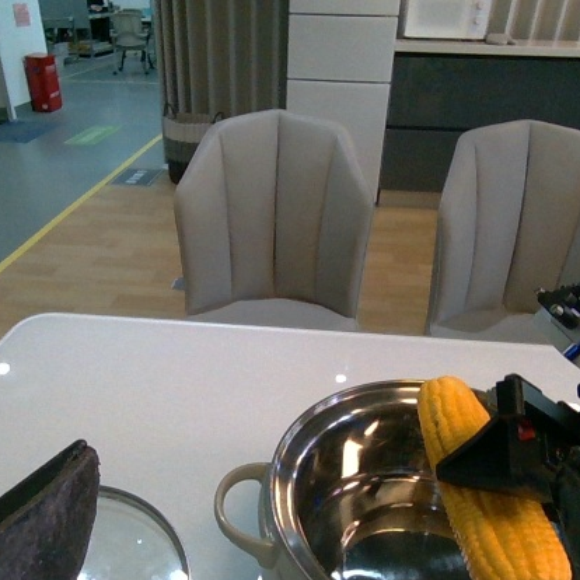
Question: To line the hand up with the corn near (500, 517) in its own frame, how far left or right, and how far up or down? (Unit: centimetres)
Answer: right 10.5 centimetres, down 14.5 centimetres

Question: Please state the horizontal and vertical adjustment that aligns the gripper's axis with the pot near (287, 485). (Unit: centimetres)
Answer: right 0.1 centimetres, down 20.0 centimetres

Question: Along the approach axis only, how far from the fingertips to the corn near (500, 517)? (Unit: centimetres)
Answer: about 12.1 centimetres

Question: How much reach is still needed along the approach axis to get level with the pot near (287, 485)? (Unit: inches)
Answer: about 7.9 inches

